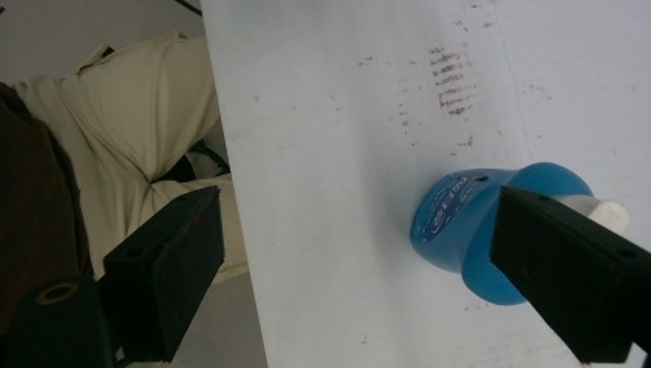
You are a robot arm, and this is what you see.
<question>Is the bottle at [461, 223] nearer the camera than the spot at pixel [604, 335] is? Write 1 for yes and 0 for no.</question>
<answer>0</answer>
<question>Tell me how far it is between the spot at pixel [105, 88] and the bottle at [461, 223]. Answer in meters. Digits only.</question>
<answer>0.488</answer>
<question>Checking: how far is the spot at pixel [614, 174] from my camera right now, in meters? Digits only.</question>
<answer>0.329</answer>
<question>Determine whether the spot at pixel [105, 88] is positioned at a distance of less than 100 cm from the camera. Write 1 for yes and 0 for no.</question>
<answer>1</answer>
